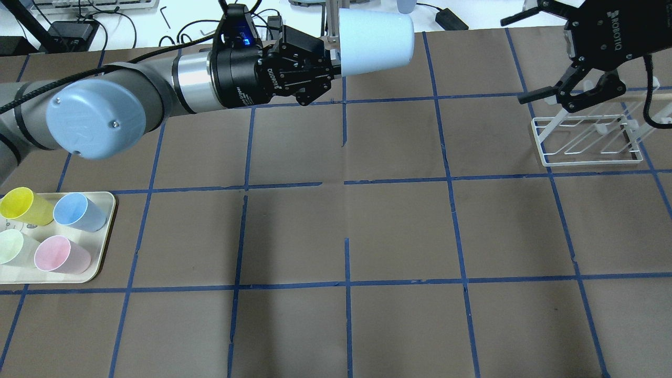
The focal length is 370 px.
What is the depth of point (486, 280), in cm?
77.2
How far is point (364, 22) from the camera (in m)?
0.408
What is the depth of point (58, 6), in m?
1.293
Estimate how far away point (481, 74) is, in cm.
99.3
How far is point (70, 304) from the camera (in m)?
0.800
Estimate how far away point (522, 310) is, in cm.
74.5
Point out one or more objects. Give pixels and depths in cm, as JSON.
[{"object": "black monitor stand", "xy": [9, 45], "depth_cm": 118.1}, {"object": "black power adapter", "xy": [448, 20], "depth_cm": 115.5}, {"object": "yellow plastic cup", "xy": [23, 204], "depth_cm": 85.3}, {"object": "pink plastic cup", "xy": [53, 253], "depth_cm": 80.5}, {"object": "blue cup on desk", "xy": [403, 6], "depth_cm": 118.7}, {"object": "blue cup top of tray", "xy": [72, 209], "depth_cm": 84.6}]
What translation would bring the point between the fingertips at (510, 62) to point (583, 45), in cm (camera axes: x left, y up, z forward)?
-6.1, 0.5, -3.7
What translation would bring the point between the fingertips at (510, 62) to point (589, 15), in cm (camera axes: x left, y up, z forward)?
-5.6, 3.0, -5.4
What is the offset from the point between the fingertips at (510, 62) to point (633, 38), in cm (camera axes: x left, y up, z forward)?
-9.8, 0.5, -5.8
